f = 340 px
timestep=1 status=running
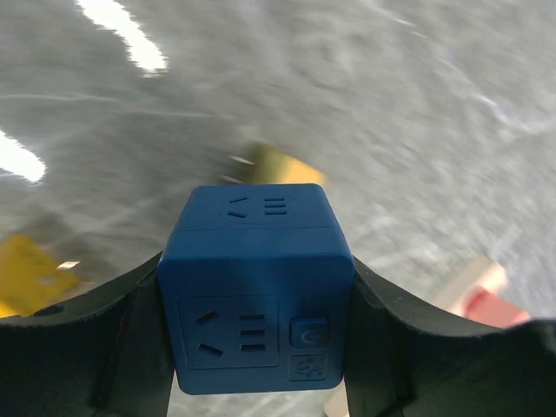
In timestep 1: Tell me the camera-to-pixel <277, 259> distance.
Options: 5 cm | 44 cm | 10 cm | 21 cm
10 cm
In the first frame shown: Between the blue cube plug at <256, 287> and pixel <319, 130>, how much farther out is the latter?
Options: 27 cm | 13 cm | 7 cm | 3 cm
13 cm
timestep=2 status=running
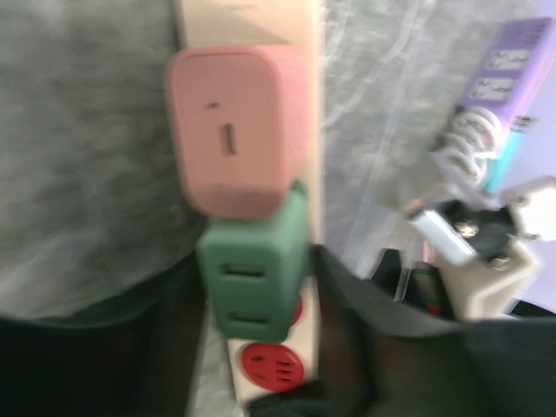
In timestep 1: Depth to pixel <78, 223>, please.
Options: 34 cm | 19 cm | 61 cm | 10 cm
19 cm
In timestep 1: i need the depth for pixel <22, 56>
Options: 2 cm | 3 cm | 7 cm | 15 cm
15 cm
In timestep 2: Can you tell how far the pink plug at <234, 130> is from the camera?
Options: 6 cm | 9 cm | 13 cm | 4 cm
9 cm
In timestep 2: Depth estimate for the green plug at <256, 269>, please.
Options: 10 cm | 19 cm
10 cm
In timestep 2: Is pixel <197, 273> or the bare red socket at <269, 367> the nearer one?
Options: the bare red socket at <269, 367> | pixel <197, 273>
pixel <197, 273>
